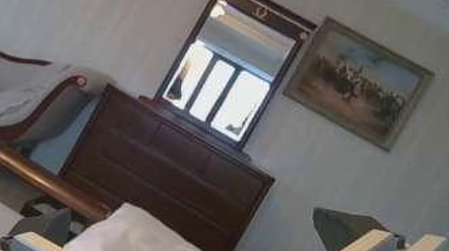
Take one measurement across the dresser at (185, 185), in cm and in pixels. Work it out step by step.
Physical span ≈ 113.1 cm
Opposite edges: (85, 127), (247, 221)
Apparent span = √((247 − 85)² + (221 − 127)²) = 187 px
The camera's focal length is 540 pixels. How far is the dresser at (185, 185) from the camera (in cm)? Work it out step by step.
Depth = focal length × physical span / apparent span = 540 × 113.1 / 187 = 326.6 cm
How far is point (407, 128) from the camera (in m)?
3.544
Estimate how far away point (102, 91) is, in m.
3.262
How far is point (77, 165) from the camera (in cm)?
327.8
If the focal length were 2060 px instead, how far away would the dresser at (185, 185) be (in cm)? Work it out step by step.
Depth = focal length × physical span / apparent span = 2060 × 113.1 / 187 = 1245.9 cm
